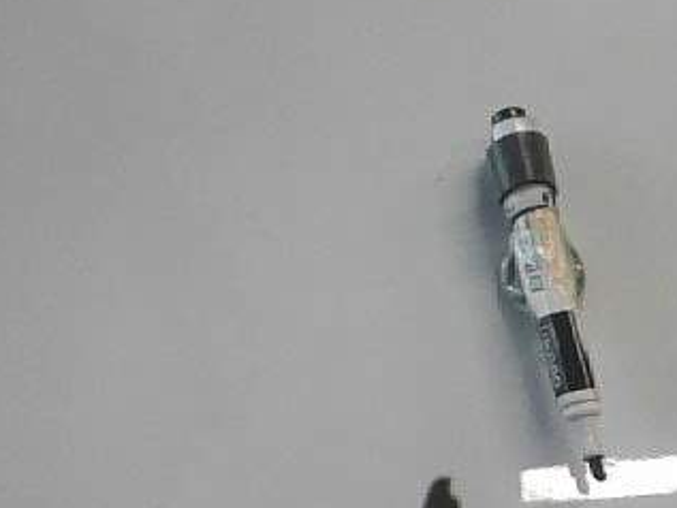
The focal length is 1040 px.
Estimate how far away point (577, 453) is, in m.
0.37
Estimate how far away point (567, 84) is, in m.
0.40
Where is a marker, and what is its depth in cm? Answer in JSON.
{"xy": [541, 267], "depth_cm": 36.2}
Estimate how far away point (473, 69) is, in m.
0.41
